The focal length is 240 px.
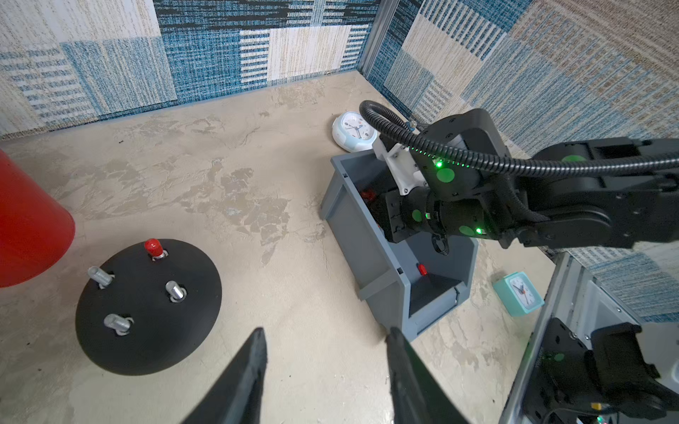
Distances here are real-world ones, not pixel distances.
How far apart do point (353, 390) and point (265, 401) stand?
28.9 centimetres

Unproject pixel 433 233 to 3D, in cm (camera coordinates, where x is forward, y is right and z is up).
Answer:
(30.7, 13.6, -3.3)

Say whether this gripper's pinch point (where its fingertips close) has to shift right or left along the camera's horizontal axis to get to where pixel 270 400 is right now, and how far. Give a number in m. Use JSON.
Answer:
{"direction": "left", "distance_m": 0.020}

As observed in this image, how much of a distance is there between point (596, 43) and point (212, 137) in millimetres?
704

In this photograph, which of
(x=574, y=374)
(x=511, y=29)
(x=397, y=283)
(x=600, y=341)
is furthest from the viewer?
(x=511, y=29)

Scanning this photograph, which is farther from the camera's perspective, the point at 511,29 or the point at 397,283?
the point at 511,29

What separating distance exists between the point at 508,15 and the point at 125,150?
758 millimetres

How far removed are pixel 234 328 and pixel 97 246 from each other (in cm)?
20.0

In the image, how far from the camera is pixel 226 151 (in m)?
0.439

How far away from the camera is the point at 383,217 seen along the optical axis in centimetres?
33.5

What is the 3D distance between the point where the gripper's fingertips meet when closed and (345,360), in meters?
0.264

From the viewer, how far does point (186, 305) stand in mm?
209

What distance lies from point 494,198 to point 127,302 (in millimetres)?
329

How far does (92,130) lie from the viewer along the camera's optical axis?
1.260ft

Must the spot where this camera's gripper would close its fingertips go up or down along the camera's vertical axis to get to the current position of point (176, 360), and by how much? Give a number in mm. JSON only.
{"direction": "down", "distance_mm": 83}

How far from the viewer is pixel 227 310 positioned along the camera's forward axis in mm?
308

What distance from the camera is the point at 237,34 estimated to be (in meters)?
0.475

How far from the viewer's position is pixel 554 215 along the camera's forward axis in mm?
192

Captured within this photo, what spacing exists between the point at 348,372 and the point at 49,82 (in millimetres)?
573

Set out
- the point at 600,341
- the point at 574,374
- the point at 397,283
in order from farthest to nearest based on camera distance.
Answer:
the point at 574,374
the point at 600,341
the point at 397,283

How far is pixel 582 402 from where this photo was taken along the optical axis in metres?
0.331

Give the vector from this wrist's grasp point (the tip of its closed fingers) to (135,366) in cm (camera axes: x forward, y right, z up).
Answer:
(10.2, -16.0, -7.5)

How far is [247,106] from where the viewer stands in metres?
0.517

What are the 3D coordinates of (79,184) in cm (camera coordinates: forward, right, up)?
(33.6, -35.2, 2.9)

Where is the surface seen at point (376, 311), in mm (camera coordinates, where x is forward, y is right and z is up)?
(347, 69, -145)

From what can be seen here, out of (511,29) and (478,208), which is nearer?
(478,208)

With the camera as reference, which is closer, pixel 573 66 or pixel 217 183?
pixel 217 183
